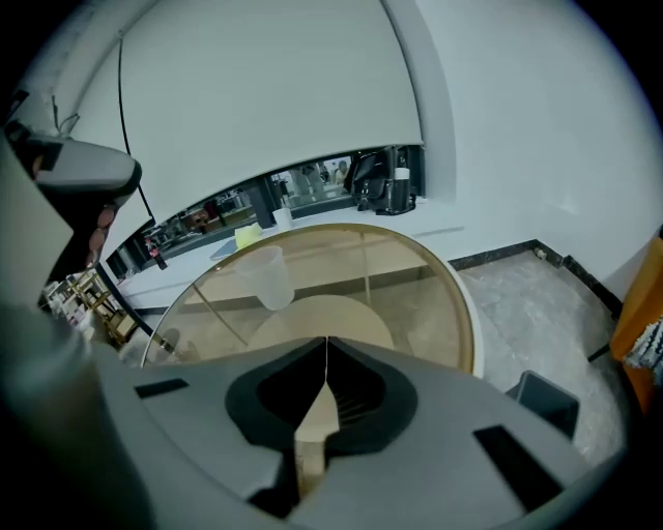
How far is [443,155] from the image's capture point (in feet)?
1.680

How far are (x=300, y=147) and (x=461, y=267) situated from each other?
1043mm

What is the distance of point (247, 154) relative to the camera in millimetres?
601

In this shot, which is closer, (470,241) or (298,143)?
(298,143)

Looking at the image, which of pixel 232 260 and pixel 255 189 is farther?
pixel 255 189

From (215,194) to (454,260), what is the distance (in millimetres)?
1329

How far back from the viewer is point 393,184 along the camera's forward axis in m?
0.551

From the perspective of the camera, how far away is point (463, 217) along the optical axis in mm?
585

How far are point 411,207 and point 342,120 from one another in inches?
19.20

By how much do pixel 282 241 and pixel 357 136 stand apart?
57.1 cm

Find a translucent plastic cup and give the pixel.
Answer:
(268, 274)

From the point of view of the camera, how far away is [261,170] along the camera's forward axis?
2.118 ft

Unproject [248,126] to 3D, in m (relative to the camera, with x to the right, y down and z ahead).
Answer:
(-0.372, -0.617, 0.532)

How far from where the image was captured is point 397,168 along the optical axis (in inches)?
21.29

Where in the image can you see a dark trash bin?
(544, 399)

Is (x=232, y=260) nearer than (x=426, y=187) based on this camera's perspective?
Yes

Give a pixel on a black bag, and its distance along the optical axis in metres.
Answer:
(380, 185), 0.573 metres

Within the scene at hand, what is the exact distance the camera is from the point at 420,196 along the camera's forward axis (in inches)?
29.89

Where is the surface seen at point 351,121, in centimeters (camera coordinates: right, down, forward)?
(9.4, -61.3, 54.5)

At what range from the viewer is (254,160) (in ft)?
2.034
